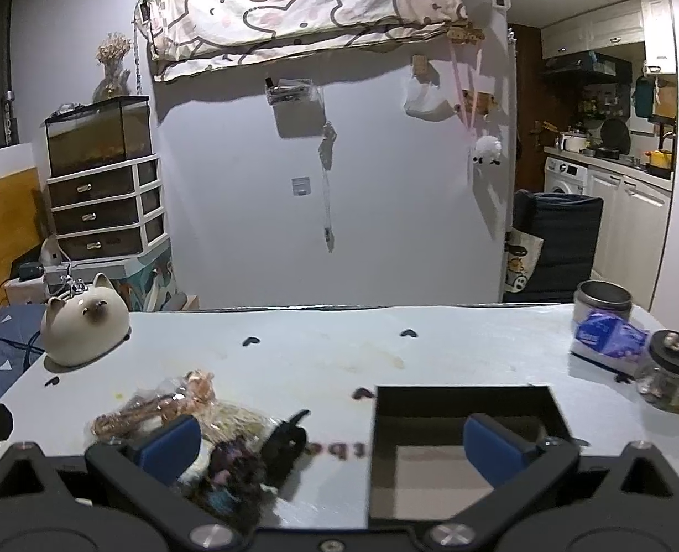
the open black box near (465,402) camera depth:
41.9 centimetres
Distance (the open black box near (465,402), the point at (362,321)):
30.5 centimetres
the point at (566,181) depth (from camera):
264.1 centimetres
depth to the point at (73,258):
111.7 centimetres
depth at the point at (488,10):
101.5 centimetres
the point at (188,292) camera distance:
141.5 centimetres
